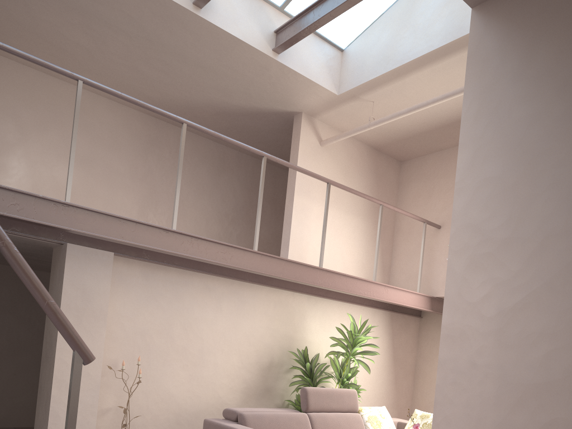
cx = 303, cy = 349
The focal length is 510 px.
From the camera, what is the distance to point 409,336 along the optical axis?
7667 mm

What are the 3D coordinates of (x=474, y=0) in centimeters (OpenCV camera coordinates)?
(45, -92, 134)

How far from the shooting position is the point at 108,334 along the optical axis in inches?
187

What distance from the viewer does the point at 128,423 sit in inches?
194

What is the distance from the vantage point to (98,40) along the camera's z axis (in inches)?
203

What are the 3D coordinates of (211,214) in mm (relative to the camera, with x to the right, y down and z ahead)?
(-1339, -1983, 7437)

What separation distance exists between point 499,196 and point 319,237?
5387 mm

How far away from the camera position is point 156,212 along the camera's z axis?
6.89 m

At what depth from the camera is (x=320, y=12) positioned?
15.3 ft

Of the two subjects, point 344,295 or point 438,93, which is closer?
point 438,93

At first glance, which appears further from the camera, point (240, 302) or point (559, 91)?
point (240, 302)

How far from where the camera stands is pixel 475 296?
1.29 metres

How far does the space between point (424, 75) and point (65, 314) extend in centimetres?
423

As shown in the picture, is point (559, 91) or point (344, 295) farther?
point (344, 295)

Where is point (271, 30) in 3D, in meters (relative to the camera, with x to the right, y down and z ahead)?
(-0.32, -3.24, 5.14)

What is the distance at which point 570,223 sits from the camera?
1124 millimetres

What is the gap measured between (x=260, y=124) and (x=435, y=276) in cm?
309

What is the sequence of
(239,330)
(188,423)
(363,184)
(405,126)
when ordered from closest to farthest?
(188,423), (239,330), (405,126), (363,184)

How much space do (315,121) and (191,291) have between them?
2.84m

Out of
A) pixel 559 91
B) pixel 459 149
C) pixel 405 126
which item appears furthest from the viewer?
pixel 405 126

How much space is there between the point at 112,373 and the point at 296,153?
349 centimetres

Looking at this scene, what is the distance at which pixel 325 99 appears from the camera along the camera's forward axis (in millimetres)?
5890

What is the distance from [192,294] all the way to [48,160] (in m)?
2.58
